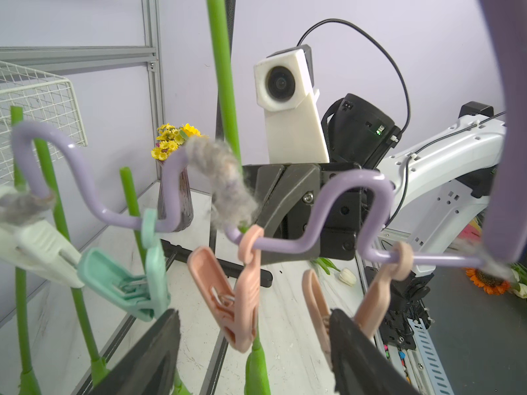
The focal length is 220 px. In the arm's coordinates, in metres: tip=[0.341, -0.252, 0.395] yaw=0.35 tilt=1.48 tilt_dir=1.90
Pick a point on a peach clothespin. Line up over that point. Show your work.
Peach clothespin: at (232, 306)
Where the gripper would land: (251, 345)
Offset right in the image ≈ -0.011 m
Offset up in the image ≈ 0.011 m
Image right, in the arm's axes = (cos(yaw), sin(yaw)) = (cos(0.35), sin(0.35)) = (0.939, 0.343)
Image up, in the arm's axes = (-sin(yaw), cos(yaw)) = (-0.343, 0.939)
Move = offset right * image right + offset up * image up = -0.011 * (0.939, 0.343) + 0.011 * (-0.343, 0.939) = (-0.014, 0.007) m
Goal = tip + move = (0.341, -0.252) + (-0.014, 0.007) = (0.327, -0.245) m
Distance to move = sqrt((-0.014)^2 + 0.007^2) = 0.016 m
Lined up before the move (within 0.02 m)? 0.016 < 0.02, so yes
